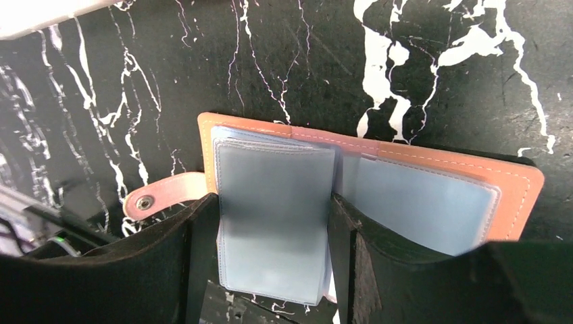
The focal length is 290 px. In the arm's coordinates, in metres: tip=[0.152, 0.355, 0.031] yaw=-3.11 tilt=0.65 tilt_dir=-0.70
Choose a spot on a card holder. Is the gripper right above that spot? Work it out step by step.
Card holder: at (273, 177)
Spot straight below the gripper: (271, 199)
Error right in the image ≈ 0.004 m
Error up in the image ≈ 0.016 m
Image right, in the arm's axes = (cos(yaw), sin(yaw)) = (cos(-3.11), sin(-3.11)) = (-1.000, -0.032)
Image up, in the arm's axes = (-sin(yaw), cos(yaw)) = (0.032, -1.000)
Move = error right × image right + error up × image up = 0.004 × (-1.000, -0.032) + 0.016 × (0.032, -1.000) = (-0.003, -0.016) m
Target = tip + move = (0.152, 0.355) + (-0.003, -0.016) = (0.149, 0.339) m
Distance to move = √((-0.003)² + (-0.016)²) = 0.016 m
Lined up (within 0.02 m)? 0.016 < 0.02, so yes
